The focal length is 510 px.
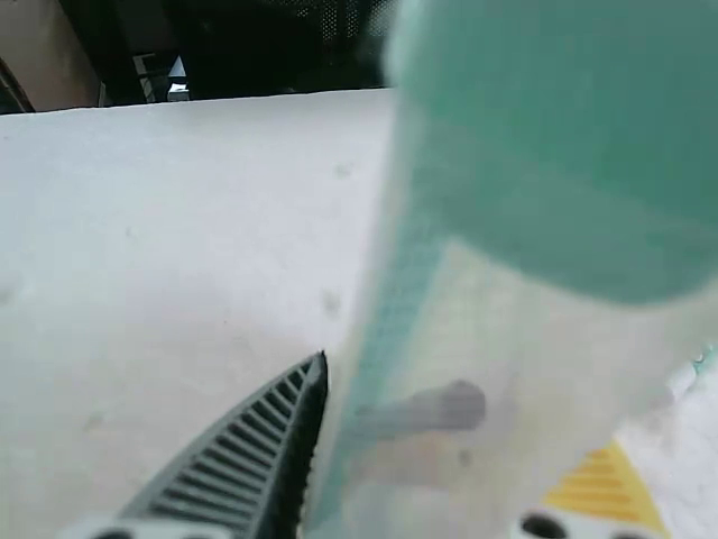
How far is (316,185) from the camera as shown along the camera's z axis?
366 millimetres

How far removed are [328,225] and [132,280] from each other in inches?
4.89

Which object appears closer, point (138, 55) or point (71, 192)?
point (71, 192)

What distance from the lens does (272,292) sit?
0.972ft

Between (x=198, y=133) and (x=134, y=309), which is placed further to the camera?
(x=198, y=133)

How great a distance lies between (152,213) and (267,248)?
8.7cm

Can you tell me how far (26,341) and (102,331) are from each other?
0.039 metres

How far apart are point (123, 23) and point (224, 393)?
4.895 ft

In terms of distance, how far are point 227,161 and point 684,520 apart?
34.7 centimetres

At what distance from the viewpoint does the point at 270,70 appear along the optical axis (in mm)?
602

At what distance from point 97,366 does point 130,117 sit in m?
0.244

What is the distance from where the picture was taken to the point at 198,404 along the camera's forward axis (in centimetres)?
24.6

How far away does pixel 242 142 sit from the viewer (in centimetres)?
40.1

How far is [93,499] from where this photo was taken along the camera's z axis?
21.5cm

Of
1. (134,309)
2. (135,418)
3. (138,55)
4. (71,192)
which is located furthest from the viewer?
(138,55)

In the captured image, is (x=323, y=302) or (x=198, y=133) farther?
(x=198, y=133)

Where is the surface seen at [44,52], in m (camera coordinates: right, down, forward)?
(-0.625, -0.432, 1.006)

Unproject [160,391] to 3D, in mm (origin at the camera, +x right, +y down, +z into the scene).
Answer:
(-98, 60, 251)

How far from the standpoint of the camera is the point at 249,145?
399 millimetres

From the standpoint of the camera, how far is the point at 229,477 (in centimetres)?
9.1

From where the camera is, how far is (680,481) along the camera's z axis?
0.223m

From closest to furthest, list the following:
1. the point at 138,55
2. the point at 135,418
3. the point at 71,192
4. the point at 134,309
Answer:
the point at 135,418, the point at 134,309, the point at 71,192, the point at 138,55

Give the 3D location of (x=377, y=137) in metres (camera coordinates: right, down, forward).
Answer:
(0.015, -0.107, 0.410)
